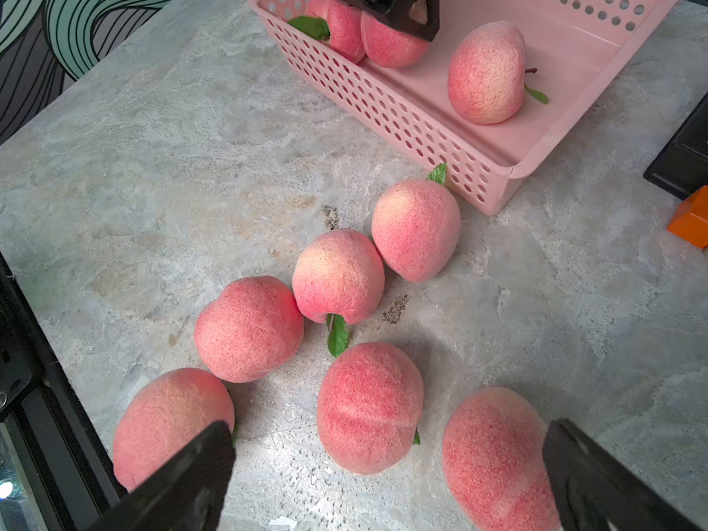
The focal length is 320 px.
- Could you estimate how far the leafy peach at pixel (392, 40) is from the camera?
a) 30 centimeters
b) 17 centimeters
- a) 30 centimeters
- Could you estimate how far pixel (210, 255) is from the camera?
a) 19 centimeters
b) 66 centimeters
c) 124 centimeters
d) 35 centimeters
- d) 35 centimeters
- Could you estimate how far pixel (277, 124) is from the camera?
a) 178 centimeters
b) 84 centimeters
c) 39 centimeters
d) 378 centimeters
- c) 39 centimeters
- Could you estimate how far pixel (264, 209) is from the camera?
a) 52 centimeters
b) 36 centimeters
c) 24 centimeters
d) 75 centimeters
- b) 36 centimeters
